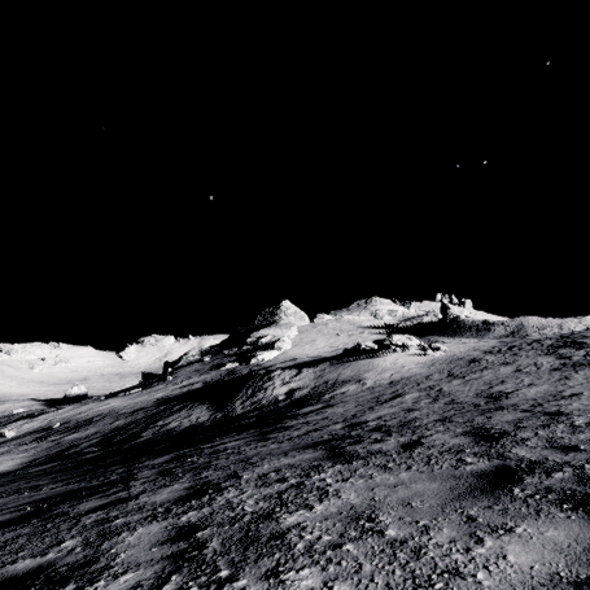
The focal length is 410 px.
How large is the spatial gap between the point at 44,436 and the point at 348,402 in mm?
23598

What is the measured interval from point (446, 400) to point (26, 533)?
10969 millimetres

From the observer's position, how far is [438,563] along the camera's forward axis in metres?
2.14

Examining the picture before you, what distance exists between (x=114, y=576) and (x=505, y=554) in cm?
232

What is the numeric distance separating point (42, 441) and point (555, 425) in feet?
95.2

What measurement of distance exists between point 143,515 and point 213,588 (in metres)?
2.03

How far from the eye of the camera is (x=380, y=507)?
320 cm

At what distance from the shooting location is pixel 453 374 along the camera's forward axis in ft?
62.0

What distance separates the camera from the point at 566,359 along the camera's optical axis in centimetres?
1755

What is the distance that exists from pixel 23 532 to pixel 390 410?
9.51m

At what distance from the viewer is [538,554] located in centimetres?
213

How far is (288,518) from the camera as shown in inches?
126

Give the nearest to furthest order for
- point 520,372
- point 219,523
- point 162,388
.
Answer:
point 219,523 < point 520,372 < point 162,388

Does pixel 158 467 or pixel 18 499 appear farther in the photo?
pixel 158 467

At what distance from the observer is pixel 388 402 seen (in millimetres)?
13934

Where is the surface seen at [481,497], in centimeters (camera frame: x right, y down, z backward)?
(147, 162, -318)

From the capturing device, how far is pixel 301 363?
32242mm

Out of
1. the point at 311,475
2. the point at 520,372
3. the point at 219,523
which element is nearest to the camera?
the point at 219,523

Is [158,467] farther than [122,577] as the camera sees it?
Yes

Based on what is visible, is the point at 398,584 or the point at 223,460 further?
the point at 223,460

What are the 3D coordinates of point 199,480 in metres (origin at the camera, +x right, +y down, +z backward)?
(-1.30, 2.53, -5.30)

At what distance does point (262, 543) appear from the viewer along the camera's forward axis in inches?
106

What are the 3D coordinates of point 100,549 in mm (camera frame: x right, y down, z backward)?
(-1497, 1969, -2934)
